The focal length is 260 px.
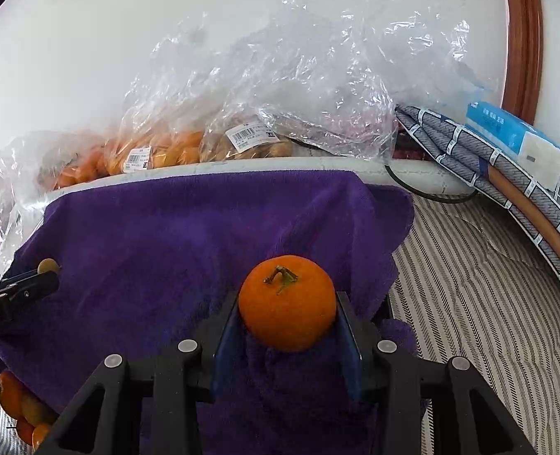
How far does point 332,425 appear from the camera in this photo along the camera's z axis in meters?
0.091

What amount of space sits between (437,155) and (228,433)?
10.79 inches

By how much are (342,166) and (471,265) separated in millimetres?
140

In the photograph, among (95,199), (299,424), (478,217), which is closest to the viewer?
(299,424)

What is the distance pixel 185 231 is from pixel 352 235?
13.3 cm

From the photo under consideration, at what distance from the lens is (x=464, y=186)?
0.651 feet

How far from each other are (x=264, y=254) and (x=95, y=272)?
15.4cm

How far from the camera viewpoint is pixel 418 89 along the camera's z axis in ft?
0.571

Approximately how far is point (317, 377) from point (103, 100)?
0.478m

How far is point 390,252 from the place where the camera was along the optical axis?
135 mm

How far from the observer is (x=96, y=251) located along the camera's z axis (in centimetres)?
19.8

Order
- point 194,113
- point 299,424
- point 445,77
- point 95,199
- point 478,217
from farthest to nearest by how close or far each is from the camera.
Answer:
point 194,113 → point 95,199 → point 478,217 → point 445,77 → point 299,424

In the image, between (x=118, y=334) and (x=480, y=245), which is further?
(x=480, y=245)

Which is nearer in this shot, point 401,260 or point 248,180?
point 401,260

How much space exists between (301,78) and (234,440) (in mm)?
323

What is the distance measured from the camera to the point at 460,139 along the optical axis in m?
0.179

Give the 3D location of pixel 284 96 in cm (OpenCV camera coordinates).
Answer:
(0.4, -14.5, 25.5)

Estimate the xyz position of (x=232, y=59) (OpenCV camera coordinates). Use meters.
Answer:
(-0.062, -0.218, 0.275)

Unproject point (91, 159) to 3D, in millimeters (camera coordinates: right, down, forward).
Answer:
(-308, -112, 322)

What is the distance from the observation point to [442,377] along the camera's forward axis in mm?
58

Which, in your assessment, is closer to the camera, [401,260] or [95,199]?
[401,260]

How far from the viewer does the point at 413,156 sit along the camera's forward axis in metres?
0.245

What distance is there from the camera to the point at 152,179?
22.3 centimetres
